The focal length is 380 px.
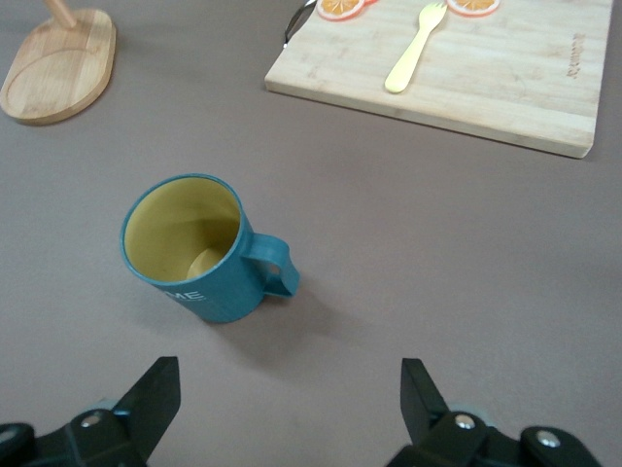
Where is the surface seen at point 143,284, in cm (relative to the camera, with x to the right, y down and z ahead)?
(-15.2, 4.2, 33.4)

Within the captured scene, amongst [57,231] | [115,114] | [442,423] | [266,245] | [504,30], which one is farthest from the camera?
[115,114]

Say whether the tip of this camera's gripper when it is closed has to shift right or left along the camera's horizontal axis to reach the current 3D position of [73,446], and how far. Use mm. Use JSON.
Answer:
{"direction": "left", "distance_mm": 51}

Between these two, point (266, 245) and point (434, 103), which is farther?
point (434, 103)

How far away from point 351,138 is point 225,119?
14.3 centimetres

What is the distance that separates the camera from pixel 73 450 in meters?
0.093

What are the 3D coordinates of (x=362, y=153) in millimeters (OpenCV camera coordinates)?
(49, -84, 374)

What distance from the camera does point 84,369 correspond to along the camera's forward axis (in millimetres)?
303

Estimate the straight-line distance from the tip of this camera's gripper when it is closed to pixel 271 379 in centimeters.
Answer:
12.9

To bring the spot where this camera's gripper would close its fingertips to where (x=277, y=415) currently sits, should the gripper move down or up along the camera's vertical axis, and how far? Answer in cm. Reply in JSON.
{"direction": "down", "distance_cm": 6.6}

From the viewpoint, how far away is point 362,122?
1.291ft

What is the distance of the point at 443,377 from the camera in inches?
10.64

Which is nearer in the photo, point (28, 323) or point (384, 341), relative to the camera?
point (384, 341)

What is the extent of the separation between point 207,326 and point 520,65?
0.397 m

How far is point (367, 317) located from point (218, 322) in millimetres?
122

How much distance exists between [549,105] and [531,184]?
0.084 metres

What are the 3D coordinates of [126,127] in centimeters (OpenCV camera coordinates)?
(-21.5, -12.6, 43.0)

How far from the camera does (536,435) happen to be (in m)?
0.096

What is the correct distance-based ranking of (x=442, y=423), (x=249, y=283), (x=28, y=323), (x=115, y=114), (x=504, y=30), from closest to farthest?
(x=442, y=423) < (x=249, y=283) < (x=28, y=323) < (x=504, y=30) < (x=115, y=114)

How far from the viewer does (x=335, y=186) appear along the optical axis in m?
0.359

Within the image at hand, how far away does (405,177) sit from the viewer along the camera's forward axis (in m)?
0.355

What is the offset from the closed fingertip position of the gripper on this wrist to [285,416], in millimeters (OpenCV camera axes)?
(-10, 67, 105)

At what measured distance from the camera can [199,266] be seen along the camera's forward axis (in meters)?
0.328

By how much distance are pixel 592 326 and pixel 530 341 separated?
0.155 ft

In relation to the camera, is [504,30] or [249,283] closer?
[249,283]

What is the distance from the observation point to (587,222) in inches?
12.36

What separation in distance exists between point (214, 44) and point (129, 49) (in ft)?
0.392
